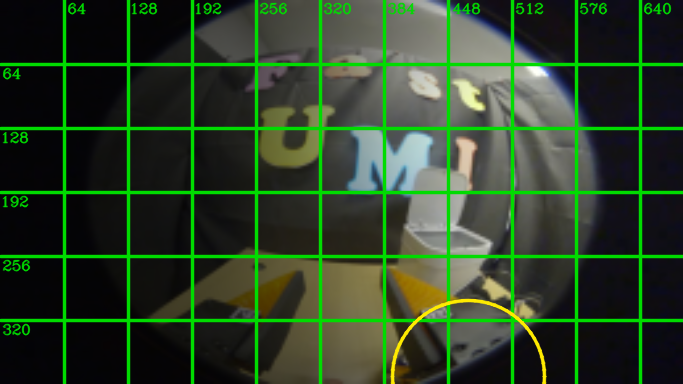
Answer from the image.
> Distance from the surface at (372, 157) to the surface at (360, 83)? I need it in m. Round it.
Close to 0.43 m.
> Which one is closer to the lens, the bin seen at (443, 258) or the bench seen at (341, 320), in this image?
The bin is in front.
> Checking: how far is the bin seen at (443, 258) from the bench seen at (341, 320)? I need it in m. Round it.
Just about 0.34 m.
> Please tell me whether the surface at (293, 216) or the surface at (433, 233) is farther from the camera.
The surface at (293, 216) is the farther one.
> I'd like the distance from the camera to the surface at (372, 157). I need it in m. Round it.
Its depth is about 0.69 m.
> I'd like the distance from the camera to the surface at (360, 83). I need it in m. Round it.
It's roughly 0.64 m from the lens.
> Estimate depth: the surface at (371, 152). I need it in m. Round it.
Roughly 0.69 m from the viewpoint.
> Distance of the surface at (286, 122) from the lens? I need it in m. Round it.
0.67 m or so.
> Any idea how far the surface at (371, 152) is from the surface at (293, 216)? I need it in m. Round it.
It's about 0.47 m.
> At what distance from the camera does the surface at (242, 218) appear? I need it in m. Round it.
0.73 m from the camera.
